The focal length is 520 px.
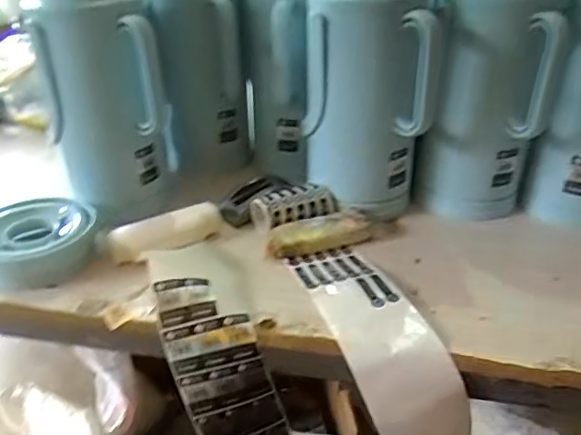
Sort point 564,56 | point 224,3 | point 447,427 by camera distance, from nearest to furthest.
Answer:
point 447,427 < point 564,56 < point 224,3

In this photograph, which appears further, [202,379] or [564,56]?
[564,56]

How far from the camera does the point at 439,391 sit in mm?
536

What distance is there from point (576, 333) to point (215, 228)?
44.6cm

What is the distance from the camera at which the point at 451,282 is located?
0.626 metres

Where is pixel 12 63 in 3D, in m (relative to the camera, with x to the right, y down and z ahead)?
(-0.569, -0.317, 1.054)

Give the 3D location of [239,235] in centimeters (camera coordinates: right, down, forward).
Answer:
(-7.1, 2.5, 72.1)

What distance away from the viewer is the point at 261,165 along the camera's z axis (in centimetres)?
90.5

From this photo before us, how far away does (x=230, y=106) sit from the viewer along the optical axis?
32.96 inches

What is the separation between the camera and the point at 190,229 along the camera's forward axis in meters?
0.706

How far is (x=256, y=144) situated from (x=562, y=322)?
571 mm

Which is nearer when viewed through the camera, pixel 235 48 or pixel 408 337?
pixel 408 337

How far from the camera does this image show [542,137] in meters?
0.688

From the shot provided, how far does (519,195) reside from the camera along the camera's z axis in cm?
75.5

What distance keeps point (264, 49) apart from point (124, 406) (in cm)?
60.3

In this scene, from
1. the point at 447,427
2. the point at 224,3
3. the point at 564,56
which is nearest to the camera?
the point at 447,427

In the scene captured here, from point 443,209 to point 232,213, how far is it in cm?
30.5

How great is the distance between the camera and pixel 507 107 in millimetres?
901

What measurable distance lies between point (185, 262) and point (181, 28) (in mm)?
349

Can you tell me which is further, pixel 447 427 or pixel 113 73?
pixel 113 73

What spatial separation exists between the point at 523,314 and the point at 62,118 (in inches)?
24.37

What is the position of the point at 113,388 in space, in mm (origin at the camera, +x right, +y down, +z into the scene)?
(-302, 293, 880)

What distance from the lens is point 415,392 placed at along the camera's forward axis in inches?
21.03
